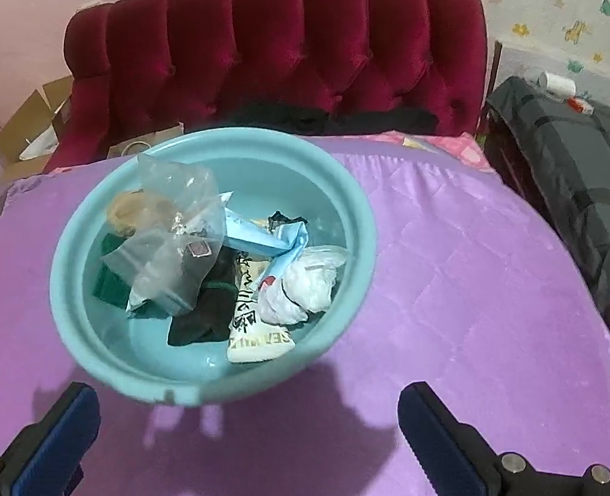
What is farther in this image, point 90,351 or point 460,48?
point 460,48

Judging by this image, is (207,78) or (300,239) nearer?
(300,239)

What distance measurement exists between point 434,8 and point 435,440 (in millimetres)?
1066

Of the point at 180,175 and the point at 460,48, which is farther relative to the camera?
the point at 460,48

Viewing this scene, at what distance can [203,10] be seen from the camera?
0.800 meters

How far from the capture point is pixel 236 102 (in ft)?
3.146

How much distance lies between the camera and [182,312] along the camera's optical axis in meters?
0.285

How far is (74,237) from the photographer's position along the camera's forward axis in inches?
10.97

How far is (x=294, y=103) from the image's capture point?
960 mm

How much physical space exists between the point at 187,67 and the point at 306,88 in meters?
0.333

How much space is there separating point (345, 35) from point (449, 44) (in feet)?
0.965

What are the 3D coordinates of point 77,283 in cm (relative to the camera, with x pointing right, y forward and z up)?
(-19.1, 26.4, -2.8)

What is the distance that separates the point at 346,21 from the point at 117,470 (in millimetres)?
1029

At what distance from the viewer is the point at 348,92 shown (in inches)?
37.63

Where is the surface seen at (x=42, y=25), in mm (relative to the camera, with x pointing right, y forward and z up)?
(-840, 825, 794)

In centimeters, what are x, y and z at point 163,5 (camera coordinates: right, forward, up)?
(-35.6, 79.2, 68.6)

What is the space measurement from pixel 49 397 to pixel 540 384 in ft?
1.549

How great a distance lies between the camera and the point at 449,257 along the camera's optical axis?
1.174 feet

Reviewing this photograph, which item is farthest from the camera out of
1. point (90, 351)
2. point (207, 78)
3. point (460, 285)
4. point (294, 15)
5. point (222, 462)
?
point (207, 78)

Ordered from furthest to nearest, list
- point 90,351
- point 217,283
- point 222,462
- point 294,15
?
point 294,15
point 217,283
point 222,462
point 90,351

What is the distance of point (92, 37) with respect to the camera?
0.793 metres

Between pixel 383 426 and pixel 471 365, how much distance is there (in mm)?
97

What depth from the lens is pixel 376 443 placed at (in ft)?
0.840
